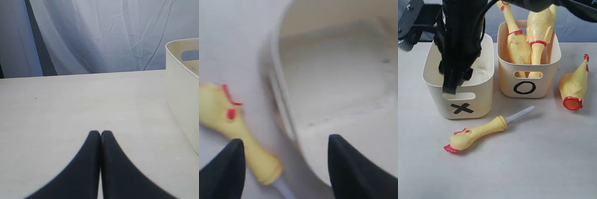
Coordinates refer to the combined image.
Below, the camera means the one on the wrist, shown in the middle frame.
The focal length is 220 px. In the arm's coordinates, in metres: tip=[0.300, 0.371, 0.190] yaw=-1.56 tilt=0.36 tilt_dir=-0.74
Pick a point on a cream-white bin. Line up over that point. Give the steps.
Cream-white bin: pixel (340, 80)
Going straight down, the gripper lands at: (245, 102)
Gap right in the image ≈ 0.151 m
Gap up in the image ≈ 0.033 m
Image right, in the arm's axes = (cos(yaw), sin(yaw)) = (cos(-1.56), sin(-1.56)) = (0.011, -1.000)
Image up, in the arm's axes = (-sin(yaw), cos(yaw)) = (1.000, 0.011)
Move = gap right × image right + gap up × image up = 0.151 × (0.011, -1.000) + 0.033 × (1.000, 0.011) = (0.035, -0.151) m
New position = tip + move = (0.300, 0.371) + (0.035, -0.151) = (0.335, 0.220) m
Distance to move = √(0.035² + (-0.151)²) = 0.155 m
Lined up to begin with (within 0.02 m)? 0.155 ≥ 0.02, so no
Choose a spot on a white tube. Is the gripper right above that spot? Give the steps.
White tube: pixel (285, 190)
Going straight down, the gripper lands at: (245, 102)
Gap right in the image ≈ 0.061 m
Gap up in the image ≈ -0.141 m
Image right, in the arm's axes = (cos(yaw), sin(yaw)) = (cos(-1.56), sin(-1.56)) = (0.011, -1.000)
Image up, in the arm's axes = (-sin(yaw), cos(yaw)) = (1.000, 0.011)
Move = gap right × image right + gap up × image up = 0.061 × (0.011, -1.000) + (-0.141) × (1.000, 0.011) = (-0.140, -0.063) m
New position = tip + move = (0.300, 0.371) + (-0.140, -0.063) = (0.160, 0.308) m
Distance to move = √((-0.140)² + (-0.063)²) = 0.154 m
Lined up (within 0.02 m)? 0.154 ≥ 0.02, so no
